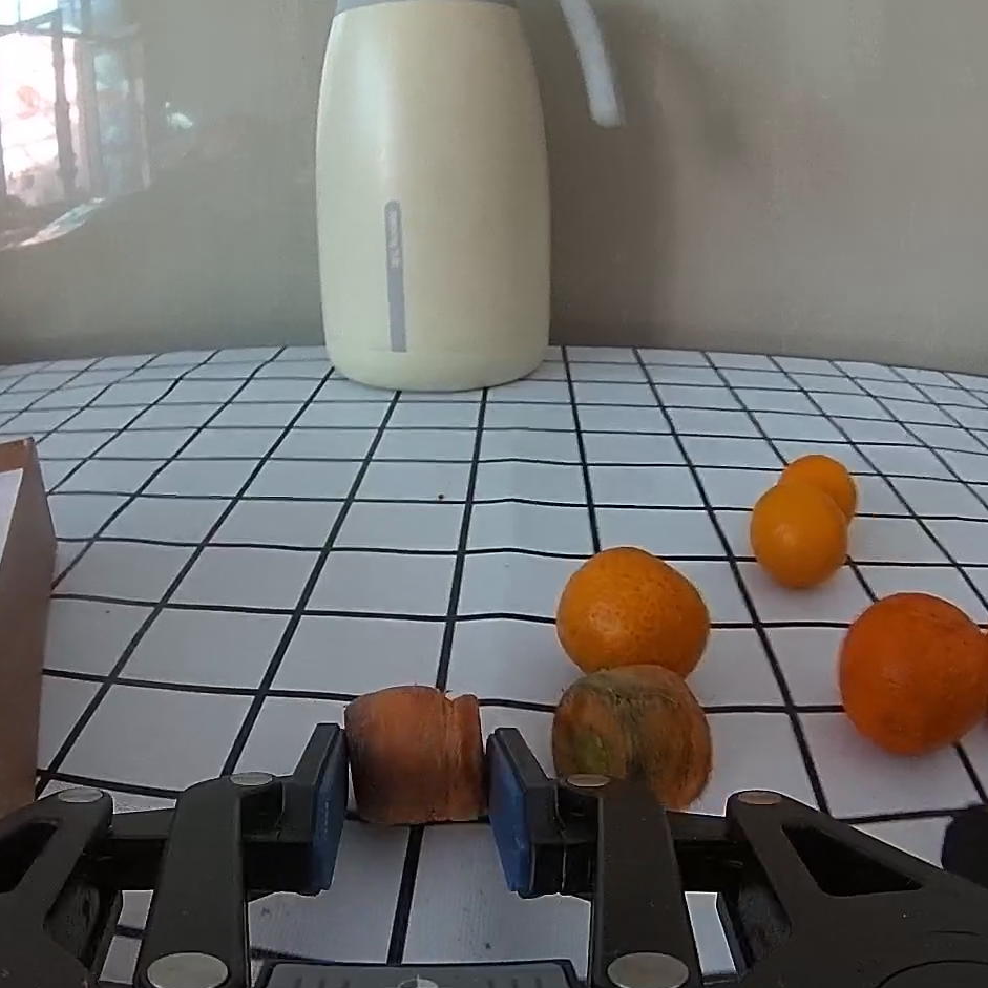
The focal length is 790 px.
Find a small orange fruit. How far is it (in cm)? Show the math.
Location: (626, 607)
Edges: (558, 607), (708, 614)
Apparent span = sqrt((708 - 558)^2 + (614 - 607)^2) = 150 px
True span: about 3.8 cm
Distance = focal length * true span / apparent span = 790 * 3.8 / 150 = 20.0 cm
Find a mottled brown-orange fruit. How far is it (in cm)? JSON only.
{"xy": [626, 720], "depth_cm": 15.4}
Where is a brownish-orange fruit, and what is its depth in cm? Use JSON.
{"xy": [911, 658], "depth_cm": 15.9}
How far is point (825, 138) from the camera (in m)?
0.438
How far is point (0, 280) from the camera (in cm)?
56.4
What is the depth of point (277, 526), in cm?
29.5
